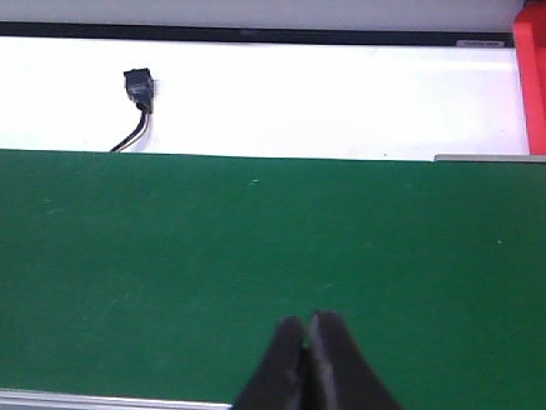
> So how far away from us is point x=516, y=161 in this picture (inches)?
13.7 in
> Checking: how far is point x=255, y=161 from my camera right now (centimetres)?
36.9 cm
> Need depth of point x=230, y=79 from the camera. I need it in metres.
0.508 m
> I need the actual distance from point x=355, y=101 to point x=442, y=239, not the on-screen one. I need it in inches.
7.2 in
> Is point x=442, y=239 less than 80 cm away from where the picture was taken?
Yes
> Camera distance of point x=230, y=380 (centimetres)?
30.0 cm
